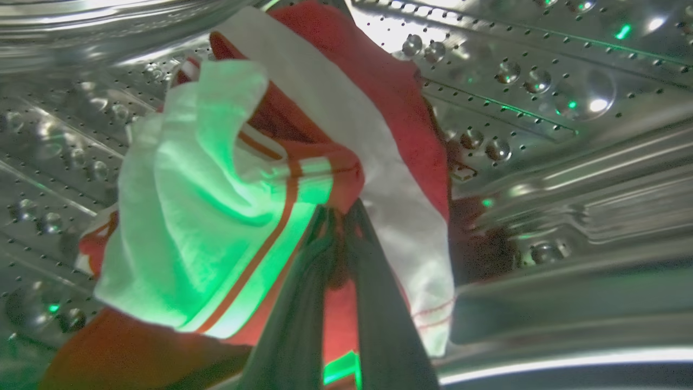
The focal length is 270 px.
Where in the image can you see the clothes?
(216, 206)

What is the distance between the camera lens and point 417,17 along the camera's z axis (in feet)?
0.98

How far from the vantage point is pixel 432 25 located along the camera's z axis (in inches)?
11.64

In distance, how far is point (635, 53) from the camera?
22.7cm

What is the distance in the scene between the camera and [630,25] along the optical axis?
8.80 inches

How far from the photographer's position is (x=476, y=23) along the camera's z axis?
11.01 inches

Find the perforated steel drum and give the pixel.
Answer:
(541,81)
